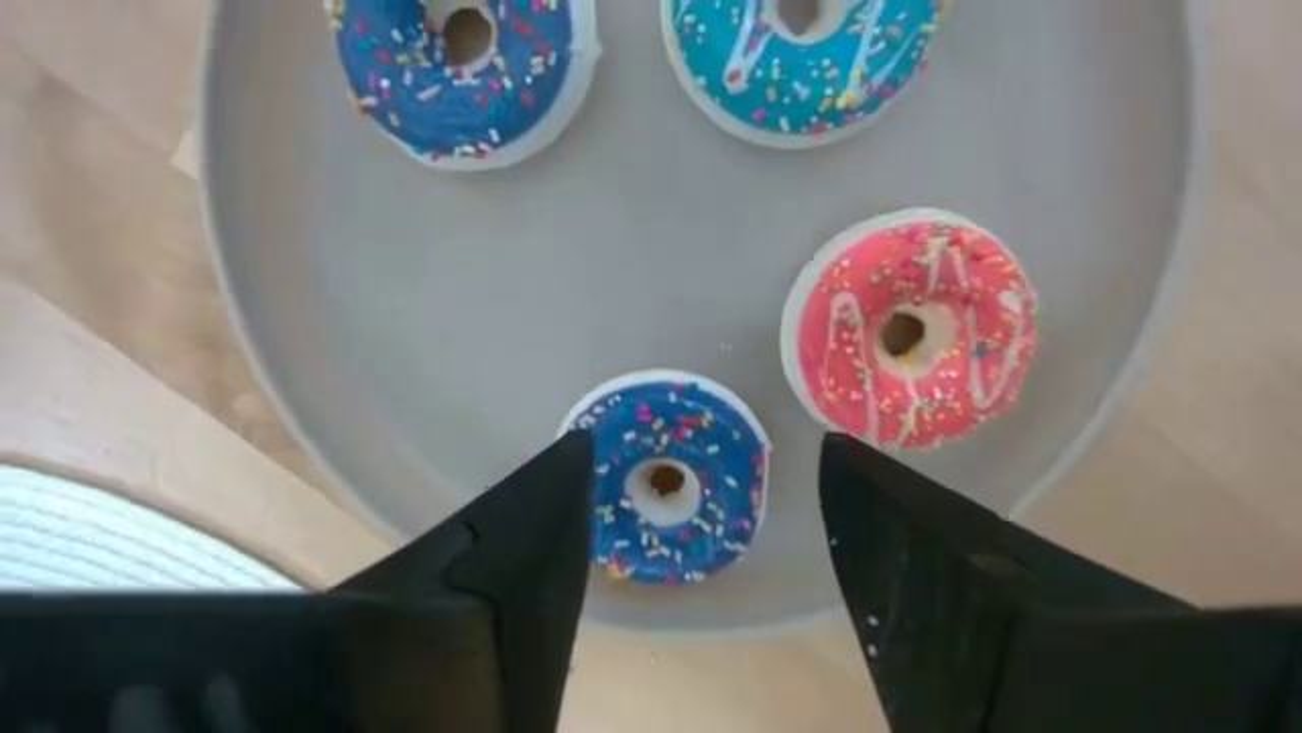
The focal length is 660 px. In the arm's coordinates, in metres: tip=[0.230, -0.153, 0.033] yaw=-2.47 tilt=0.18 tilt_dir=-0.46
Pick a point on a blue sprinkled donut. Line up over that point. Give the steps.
Blue sprinkled donut: at (680, 438)
Spot straight below the gripper: (709, 427)
Error right in the picture ≈ -0.005 m
Error up in the picture ≈ -0.002 m
Picture right, in the arm's axes = (cos(yaw), sin(yaw)) = (cos(-2.47), sin(-2.47)) = (-0.783, -0.622)
Picture up, in the arm's axes = (-sin(yaw), cos(yaw)) = (0.622, -0.783)
Move = error right × picture right + error up × picture up = -0.005 × (-0.783, -0.622) + (-0.002) × (0.622, -0.783) = (0.003, 0.005) m
Target = tip + move = (0.230, -0.153) + (0.003, 0.005) = (0.233, -0.148) m
Length of the move = √(0.003² + 0.005²) = 0.006 m
Lined up to begin with (within 0.02 m)? 0.006 < 0.02, so yes
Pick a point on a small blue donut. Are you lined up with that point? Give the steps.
Small blue donut: at (788, 88)
Spot straight below the gripper: (709, 427)
Error right in the picture ≈ 0.013 m
Error up in the picture ≈ 0.065 m
Picture right, in the arm's axes = (cos(yaw), sin(yaw)) = (cos(-2.47), sin(-2.47)) = (-0.783, -0.622)
Picture up, in the arm's axes = (-sin(yaw), cos(yaw)) = (0.622, -0.783)
Move = error right × picture right + error up × picture up = 0.013 × (-0.783, -0.622) + 0.065 × (0.622, -0.783) = (0.030, -0.059) m
Target = tip + move = (0.230, -0.153) + (0.030, -0.059) = (0.260, -0.212) m
Length of the move = √(0.030² + (-0.059)²) = 0.066 m
Lined up (within 0.02 m)? 0.066 ≥ 0.02, so no
